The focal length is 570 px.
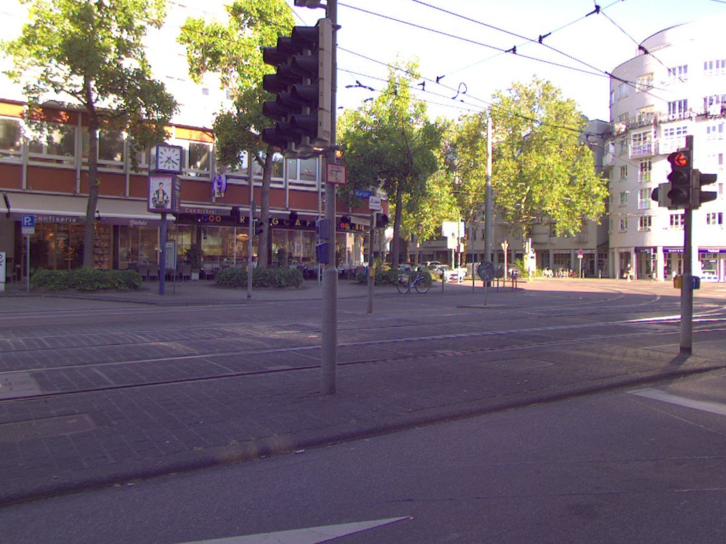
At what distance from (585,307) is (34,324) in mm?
13626

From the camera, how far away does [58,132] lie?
29.3 metres

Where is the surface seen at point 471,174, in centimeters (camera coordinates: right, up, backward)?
(1235, 1087, -6642)

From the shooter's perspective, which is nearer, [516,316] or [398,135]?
[516,316]

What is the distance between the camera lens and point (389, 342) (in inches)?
346

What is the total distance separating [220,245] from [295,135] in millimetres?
37575

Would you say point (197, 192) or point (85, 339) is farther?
point (197, 192)

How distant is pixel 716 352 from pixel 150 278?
2224 cm

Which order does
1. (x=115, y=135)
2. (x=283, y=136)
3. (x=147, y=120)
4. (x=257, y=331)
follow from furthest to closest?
(x=115, y=135), (x=147, y=120), (x=257, y=331), (x=283, y=136)

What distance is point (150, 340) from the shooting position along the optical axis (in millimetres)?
8232

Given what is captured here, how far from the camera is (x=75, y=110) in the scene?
25189 millimetres

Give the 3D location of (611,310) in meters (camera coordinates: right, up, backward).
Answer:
(6.58, -0.95, -15.85)

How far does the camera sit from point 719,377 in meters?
7.42

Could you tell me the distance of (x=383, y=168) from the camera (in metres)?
32.0

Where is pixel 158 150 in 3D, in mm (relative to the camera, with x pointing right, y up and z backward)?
(-7537, 4283, -20275)

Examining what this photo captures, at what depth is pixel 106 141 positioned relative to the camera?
104 ft

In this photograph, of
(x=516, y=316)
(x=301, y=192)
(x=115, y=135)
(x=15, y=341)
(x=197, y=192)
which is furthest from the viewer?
(x=301, y=192)

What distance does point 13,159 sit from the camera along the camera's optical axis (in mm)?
23799

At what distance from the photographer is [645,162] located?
213 ft

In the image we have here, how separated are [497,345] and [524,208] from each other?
6064 cm

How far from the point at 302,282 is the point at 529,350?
61.9 feet

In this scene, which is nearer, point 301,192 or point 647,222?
point 301,192

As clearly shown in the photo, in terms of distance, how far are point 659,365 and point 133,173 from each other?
2523 centimetres
